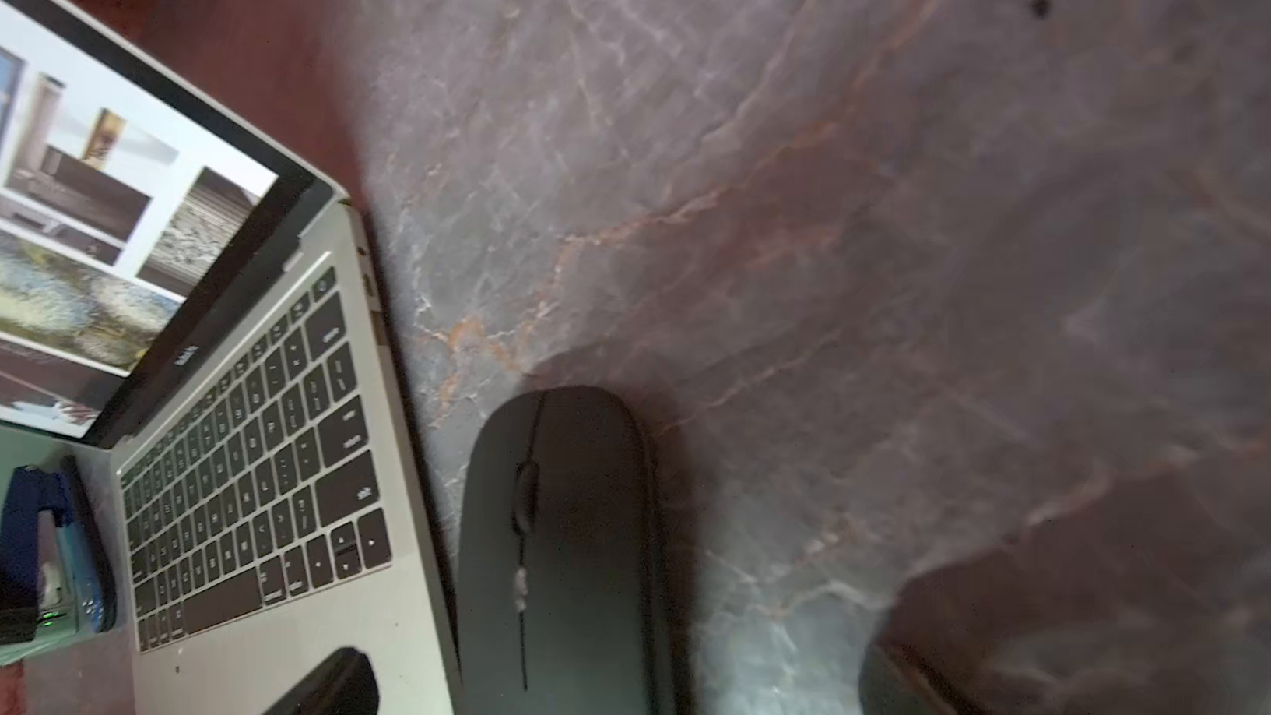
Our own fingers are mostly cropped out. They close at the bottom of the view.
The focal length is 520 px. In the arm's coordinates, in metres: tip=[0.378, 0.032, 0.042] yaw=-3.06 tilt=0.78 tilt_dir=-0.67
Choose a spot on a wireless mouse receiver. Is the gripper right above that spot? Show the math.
Wireless mouse receiver: pixel (380, 327)
Where the gripper would land: (649, 652)
Offset right in the image ~ -0.113 m
Offset up in the image ~ 0.069 m
Image right, in the arm's axes = (cos(yaw), sin(yaw)) = (cos(-3.06), sin(-3.06)) = (-0.997, -0.082)
Image up, in the arm's axes = (-sin(yaw), cos(yaw)) = (0.082, -0.997)
Move = offset right * image right + offset up * image up = -0.113 * (-0.997, -0.082) + 0.069 * (0.082, -0.997) = (0.118, -0.060) m
Target = tip + move = (0.378, 0.032) + (0.118, -0.060) = (0.496, -0.028) m
Length of the move = sqrt(0.118**2 + (-0.060)**2) = 0.132 m
Lined up (within 0.02 m)? 0.132 >= 0.02, so no
